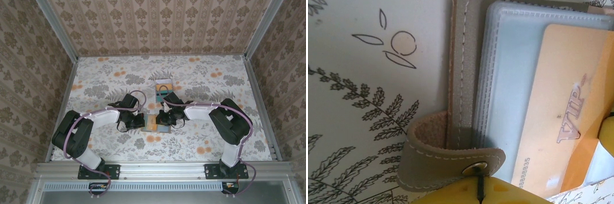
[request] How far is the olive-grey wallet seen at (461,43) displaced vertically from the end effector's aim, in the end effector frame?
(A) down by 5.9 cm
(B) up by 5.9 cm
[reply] (B) up by 5.9 cm
